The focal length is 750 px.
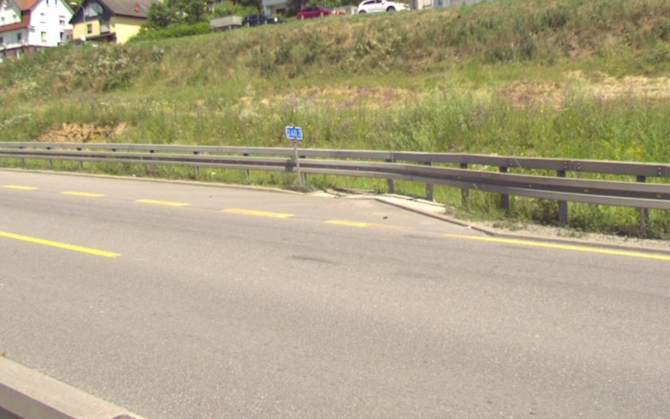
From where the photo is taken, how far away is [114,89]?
58.2 metres

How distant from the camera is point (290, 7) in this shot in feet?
246

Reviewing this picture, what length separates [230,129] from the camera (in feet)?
86.7

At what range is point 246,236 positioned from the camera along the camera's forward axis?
401 inches

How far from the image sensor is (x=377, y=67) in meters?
46.1

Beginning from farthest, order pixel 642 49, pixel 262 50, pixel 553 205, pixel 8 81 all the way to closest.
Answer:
pixel 8 81 → pixel 262 50 → pixel 642 49 → pixel 553 205

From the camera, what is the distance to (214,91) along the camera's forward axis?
156 feet

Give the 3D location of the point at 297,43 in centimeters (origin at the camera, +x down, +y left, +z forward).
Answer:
(-1135, 259, 5163)

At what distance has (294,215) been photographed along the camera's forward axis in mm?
12600

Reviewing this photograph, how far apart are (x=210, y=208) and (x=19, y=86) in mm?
58189

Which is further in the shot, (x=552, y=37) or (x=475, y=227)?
(x=552, y=37)

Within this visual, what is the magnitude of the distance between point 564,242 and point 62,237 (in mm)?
6640

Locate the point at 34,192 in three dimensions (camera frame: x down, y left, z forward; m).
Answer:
(-0.41, 7.17, 17.93)

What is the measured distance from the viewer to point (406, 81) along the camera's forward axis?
141 ft

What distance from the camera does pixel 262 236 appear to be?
10.2m

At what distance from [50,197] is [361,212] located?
7669 millimetres

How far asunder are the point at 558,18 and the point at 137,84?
32.5 metres

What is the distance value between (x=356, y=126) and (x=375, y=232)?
11900mm

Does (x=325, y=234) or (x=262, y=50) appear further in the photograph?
(x=262, y=50)

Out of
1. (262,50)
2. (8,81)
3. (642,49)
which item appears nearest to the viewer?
(642,49)

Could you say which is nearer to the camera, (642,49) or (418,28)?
(642,49)

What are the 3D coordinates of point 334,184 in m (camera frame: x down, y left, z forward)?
(-0.58, 0.00, 17.37)

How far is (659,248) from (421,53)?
38.0 meters
